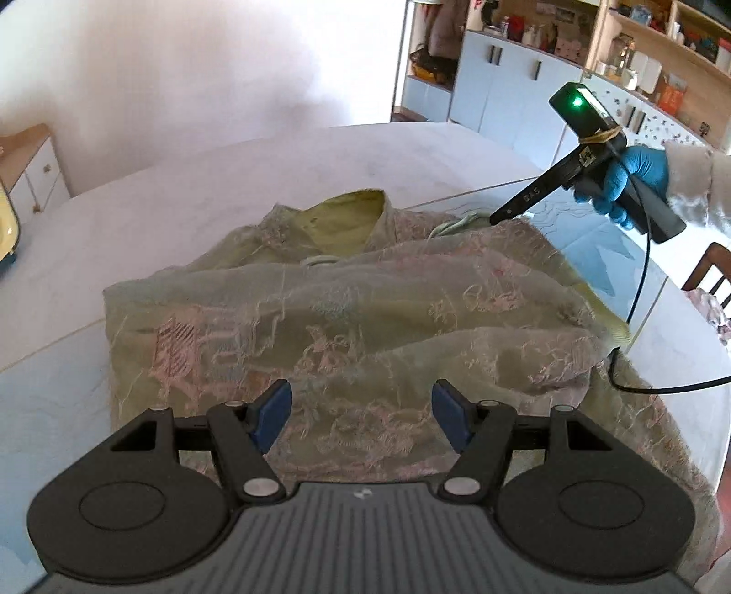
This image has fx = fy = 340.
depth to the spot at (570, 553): 1.5 in
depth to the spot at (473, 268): 9.9 in
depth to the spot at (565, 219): 16.4 in
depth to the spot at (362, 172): 16.4 in
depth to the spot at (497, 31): 64.7 in
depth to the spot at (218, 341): 6.8 in
